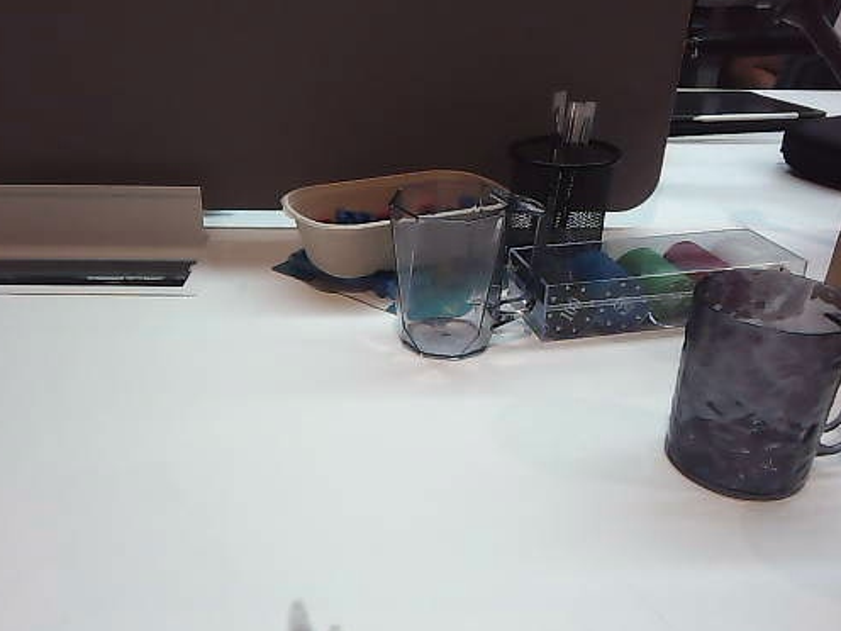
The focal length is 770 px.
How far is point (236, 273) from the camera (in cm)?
64.7
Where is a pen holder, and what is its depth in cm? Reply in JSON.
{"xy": [567, 175], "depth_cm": 61.7}
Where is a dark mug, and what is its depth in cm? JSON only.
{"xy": [765, 385], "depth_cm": 36.8}
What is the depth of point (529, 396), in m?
0.482
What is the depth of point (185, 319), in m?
0.572
